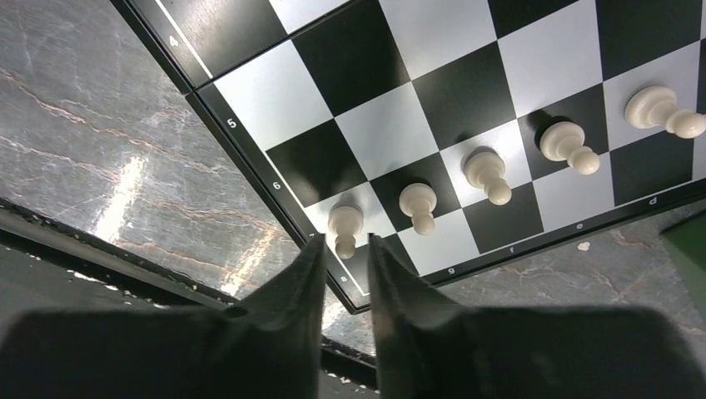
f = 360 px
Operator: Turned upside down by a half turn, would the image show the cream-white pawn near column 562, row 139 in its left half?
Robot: yes
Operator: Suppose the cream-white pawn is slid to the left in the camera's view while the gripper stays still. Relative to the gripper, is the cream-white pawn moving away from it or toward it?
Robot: toward it
